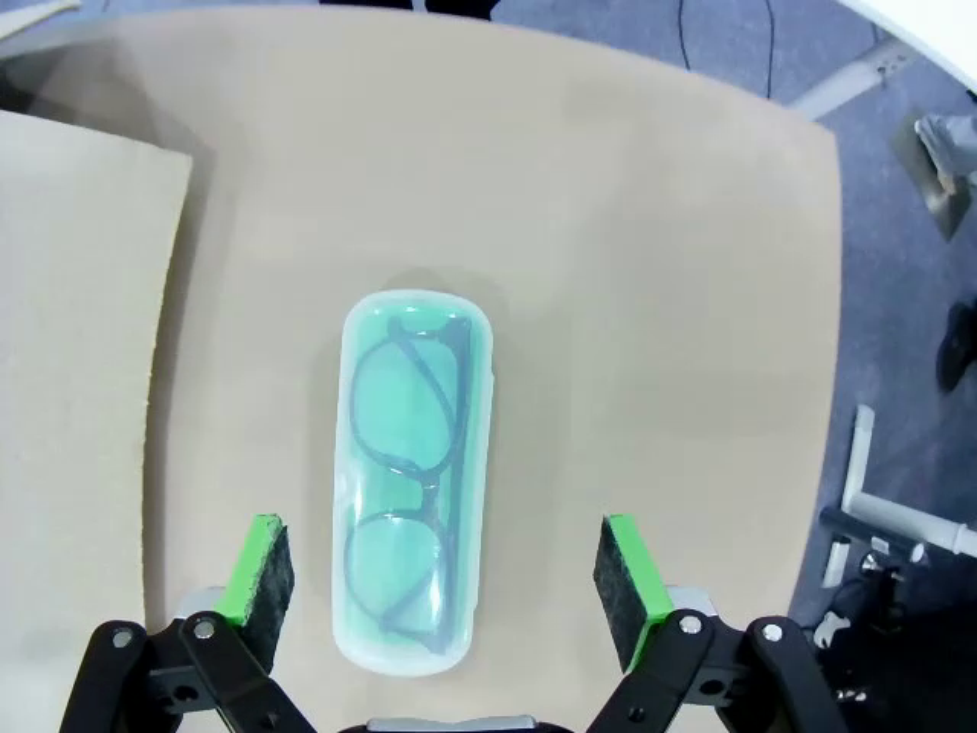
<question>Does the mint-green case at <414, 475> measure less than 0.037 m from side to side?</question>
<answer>no</answer>
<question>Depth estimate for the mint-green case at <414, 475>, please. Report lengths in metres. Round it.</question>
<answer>0.22 m</answer>
